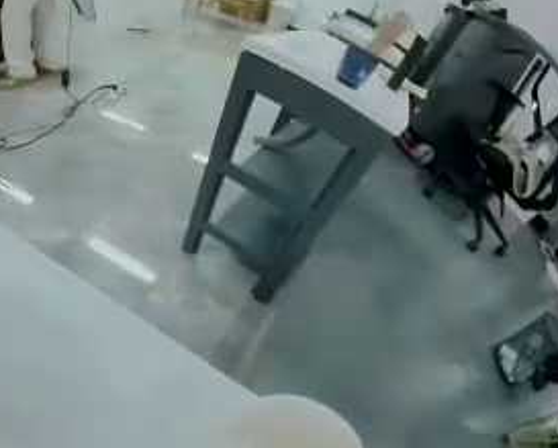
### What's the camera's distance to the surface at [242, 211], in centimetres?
Roughly 121.9 cm.

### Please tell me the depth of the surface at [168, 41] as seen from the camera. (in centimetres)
Roughly 300.9 cm.

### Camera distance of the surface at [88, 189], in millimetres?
Roughly 1229 mm.

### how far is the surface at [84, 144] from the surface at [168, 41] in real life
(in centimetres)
Roughly 214.2 cm.

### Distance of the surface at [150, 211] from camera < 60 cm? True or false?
False.

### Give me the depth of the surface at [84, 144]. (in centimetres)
Roughly 143.1 cm.

